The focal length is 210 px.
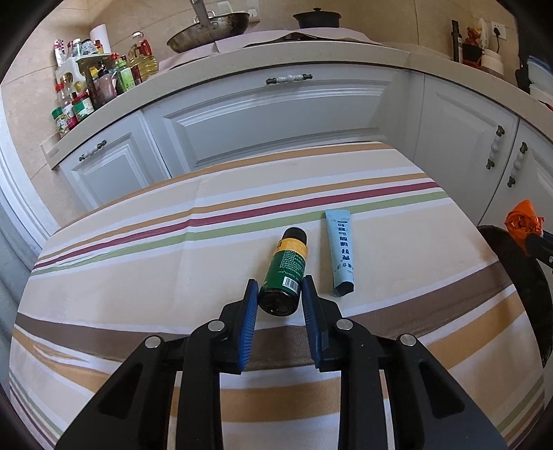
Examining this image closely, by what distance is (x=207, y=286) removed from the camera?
0.157m

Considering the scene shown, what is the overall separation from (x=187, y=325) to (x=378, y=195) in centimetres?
21.4

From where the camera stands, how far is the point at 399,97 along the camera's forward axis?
0.506 metres

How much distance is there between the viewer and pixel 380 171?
23.3cm

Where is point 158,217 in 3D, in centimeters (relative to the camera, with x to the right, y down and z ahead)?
(-14.9, -1.8, 23.1)

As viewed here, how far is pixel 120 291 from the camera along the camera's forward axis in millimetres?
160

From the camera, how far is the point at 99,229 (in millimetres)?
241

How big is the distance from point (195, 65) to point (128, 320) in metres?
0.523

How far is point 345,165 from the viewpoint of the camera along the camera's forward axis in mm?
251

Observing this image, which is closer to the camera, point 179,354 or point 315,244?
point 179,354

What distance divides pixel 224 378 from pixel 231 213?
0.155m

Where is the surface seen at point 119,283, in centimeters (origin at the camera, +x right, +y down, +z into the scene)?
(-16.4, 5.2, 16.7)

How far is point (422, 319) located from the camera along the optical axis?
0.112m

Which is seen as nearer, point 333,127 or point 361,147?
point 361,147

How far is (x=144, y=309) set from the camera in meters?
0.146

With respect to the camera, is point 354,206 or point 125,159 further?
point 125,159

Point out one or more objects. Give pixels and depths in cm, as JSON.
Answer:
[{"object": "pale blue tube", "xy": [341, 253], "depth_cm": 14.4}, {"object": "dark green bottle", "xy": [285, 273], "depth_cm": 11.9}, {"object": "striped table", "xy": [138, 270], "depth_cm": 17.6}]

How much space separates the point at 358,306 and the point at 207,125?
0.553 m
